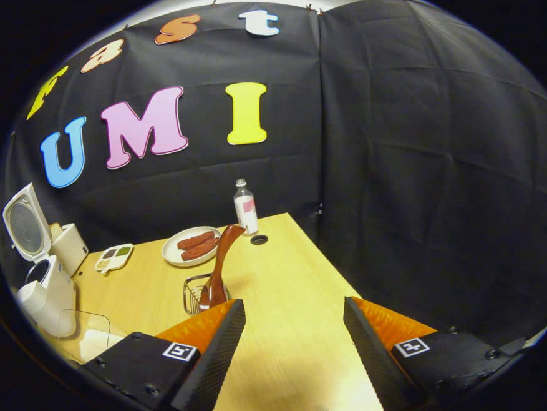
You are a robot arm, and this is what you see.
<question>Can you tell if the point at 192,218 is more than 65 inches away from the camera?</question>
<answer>no</answer>
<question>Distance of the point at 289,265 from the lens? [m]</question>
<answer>around 0.483 meters</answer>
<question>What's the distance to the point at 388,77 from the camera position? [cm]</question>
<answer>around 50.4 centimeters</answer>
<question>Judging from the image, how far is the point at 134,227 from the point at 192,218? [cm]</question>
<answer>around 28.0 centimeters</answer>
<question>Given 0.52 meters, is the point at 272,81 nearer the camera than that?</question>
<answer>no</answer>
